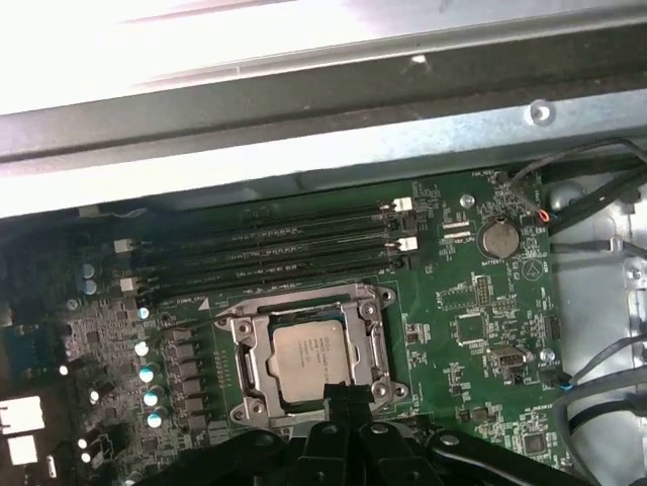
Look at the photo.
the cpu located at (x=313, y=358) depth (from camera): 22.4 centimeters
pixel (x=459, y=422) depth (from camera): 23.6 centimeters
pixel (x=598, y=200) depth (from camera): 23.6 centimeters
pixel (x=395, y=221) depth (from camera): 21.9 centimeters
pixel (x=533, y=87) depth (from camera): 7.7 centimeters
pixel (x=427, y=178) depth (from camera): 22.8 centimeters
